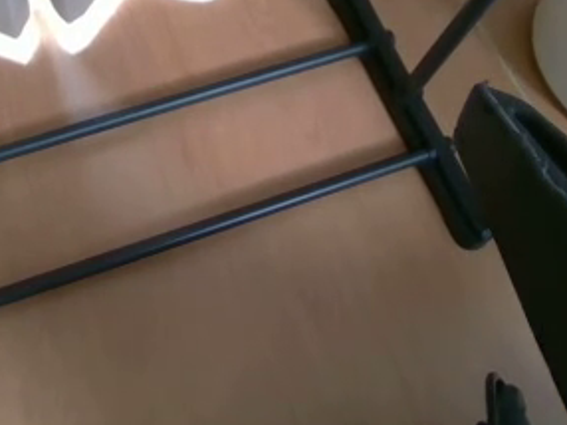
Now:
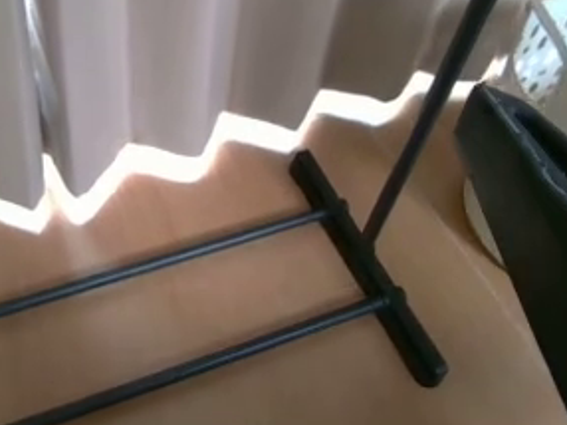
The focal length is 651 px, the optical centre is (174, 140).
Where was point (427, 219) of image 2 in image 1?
[485, 56]
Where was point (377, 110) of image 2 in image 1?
out of view
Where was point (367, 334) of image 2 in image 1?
[406, 190]
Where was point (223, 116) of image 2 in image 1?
out of view
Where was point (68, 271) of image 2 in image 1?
[61, 111]
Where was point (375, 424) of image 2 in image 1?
[408, 289]
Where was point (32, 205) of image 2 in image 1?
[15, 33]
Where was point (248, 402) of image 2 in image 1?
[268, 264]
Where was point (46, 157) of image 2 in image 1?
out of view
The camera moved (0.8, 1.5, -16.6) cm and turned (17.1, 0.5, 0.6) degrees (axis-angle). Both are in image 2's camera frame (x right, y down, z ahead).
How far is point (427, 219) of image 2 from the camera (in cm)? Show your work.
Match in image 1: (485, 56)
Lens distortion: small
With the camera's turn undone = (485, 56) rotated by (-17.1, -0.5, -0.6) degrees = (480, 249)
Shift in x = 480 - 427 = 53 px
Pixels from centre = 480 - 174 = 306 px
Depth = (focal length × move right - pixels from centre × move ahead) / shift = (651 × 0.8 - 306 × (-16.6)) / 53 = (520.8 - (-5079.6)) / 53 = 5600.4 / 53 = 105.7 cm
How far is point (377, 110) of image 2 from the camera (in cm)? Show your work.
Match in image 1: out of view, so can't triangulate
Depth by eye ≈ 121.3 cm
